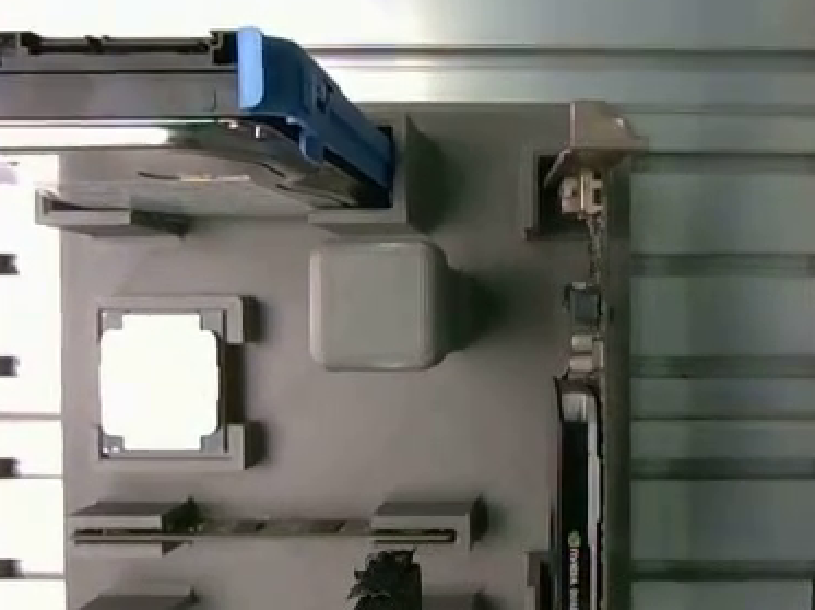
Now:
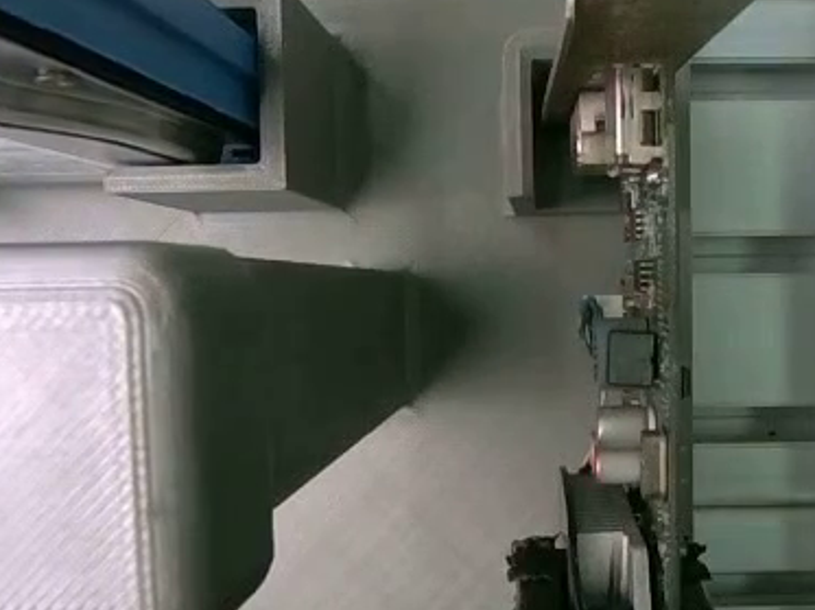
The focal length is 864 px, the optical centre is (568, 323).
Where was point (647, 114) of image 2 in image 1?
[595, 190]
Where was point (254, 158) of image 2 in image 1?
[389, 205]
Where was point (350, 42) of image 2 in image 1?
[432, 136]
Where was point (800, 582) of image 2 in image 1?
[697, 465]
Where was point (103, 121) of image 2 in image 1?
[334, 188]
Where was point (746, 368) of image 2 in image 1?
[664, 333]
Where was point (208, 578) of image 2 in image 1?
[434, 343]
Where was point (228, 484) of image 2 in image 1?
[437, 317]
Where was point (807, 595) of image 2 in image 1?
[701, 474]
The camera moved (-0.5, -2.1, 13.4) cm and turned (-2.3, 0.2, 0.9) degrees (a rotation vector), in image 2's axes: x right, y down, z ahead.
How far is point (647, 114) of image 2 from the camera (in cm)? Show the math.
Same point in image 1: (595, 190)
Lens distortion: small
Without the rotation = (595, 190) rotated by (2.3, -0.2, -0.9) degrees = (590, 154)
Disparity in x = 590 - 647 = -57 px
Pixels from centre = 590 - 568 = 22 px
Depth = (focal length * move right - pixels from centre * move ahead) / disparity = (864 * (-0.5) - 22 * 13.4) / (-57) = (-432 - 294.8) / (-57) = -726.8 / (-57) = 12.8 cm
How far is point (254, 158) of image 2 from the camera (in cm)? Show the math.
Same point in image 1: (389, 205)
Lens distortion: small
Without the rotation = (389, 205) rotated by (2.3, -0.2, -0.9) degrees = (383, 172)
Disparity in x = 383 - 254 = 129 px
Pixels from centre = 383 - 568 = -185 px
Depth = (focal length * move right - pixels from centre * move ahead) / disparity = (864 * (-0.5) - (-185) * 13.4) / 129 = (-432 - (-2479)) / 129 = 2047 / 129 = 15.9 cm
